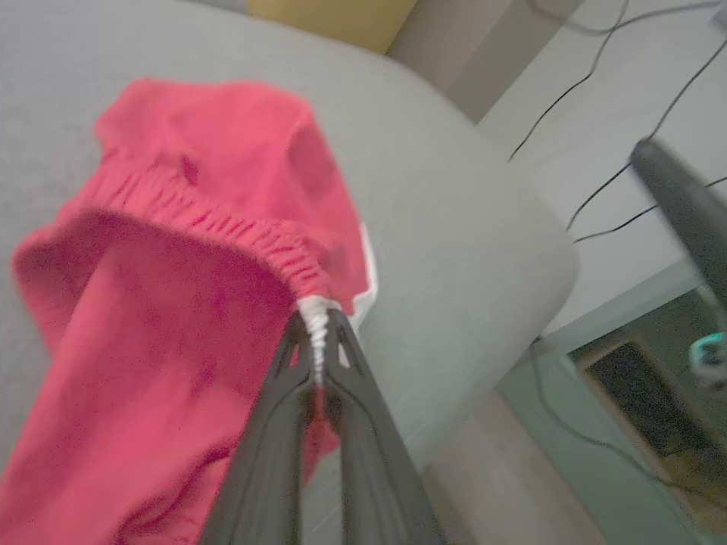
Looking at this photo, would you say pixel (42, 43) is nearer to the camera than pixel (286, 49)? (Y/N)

Y

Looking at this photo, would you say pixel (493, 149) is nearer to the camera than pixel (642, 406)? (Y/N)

Y

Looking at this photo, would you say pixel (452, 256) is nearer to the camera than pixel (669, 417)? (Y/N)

Y

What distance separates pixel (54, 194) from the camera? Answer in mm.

155 mm

